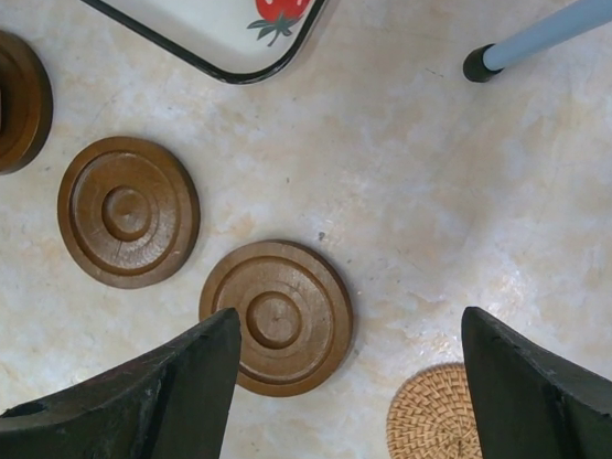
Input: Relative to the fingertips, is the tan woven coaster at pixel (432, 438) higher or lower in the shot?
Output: The tan woven coaster at pixel (432, 438) is lower in the shot.
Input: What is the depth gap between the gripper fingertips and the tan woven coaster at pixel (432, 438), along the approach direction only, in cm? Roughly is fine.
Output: Roughly 3 cm.
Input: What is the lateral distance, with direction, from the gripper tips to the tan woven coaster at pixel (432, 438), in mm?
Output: About 51 mm right, I think.
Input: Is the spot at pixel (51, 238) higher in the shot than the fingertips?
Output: Yes.
